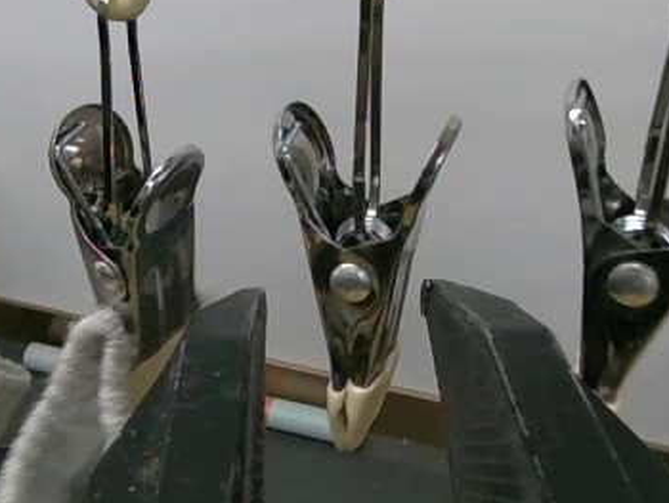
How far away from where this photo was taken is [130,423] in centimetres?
7.3

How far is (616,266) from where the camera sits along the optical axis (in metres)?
0.152

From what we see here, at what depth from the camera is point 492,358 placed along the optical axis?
0.081 meters

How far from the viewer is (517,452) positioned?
7.1 centimetres

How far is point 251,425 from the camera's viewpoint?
72 millimetres

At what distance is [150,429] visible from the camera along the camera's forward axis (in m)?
0.072

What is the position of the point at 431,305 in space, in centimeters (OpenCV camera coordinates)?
(1.4, 0.8, 11.0)

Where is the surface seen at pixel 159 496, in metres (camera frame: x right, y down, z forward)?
(-0.015, 0.021, 0.064)

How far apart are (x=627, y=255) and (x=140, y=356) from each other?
0.324ft

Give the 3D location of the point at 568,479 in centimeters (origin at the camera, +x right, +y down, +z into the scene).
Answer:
(2.0, 2.0, 6.7)

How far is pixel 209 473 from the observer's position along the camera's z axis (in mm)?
66

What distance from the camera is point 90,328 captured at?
0.151 meters

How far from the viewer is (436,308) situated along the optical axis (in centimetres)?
10.5
